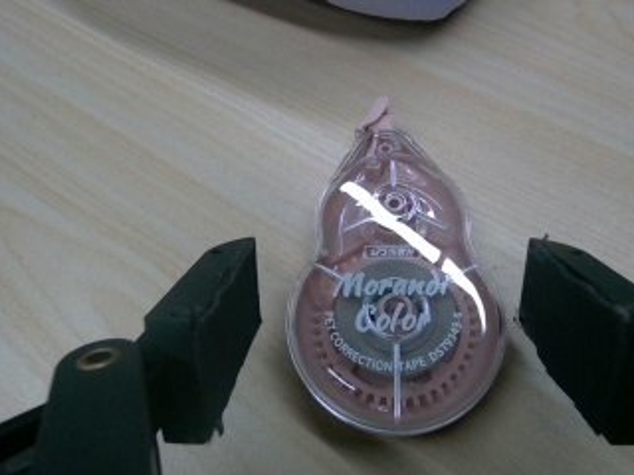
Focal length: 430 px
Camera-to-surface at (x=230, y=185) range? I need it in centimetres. 13.9
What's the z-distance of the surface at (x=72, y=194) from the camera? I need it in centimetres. 14.4
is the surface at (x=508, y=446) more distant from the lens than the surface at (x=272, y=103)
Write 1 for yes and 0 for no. 0
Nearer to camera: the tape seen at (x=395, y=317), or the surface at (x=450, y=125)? tape seen at (x=395, y=317)
